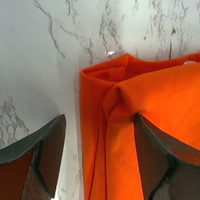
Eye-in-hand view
Q1. left or right for the orange cloth at (174, 103)
A) left B) right
A1. B

Q2. If the gripper moves 10 mm in the direction it points, is it still short of the orange cloth at (174, 103), or not?
A) Yes B) No
A2. A

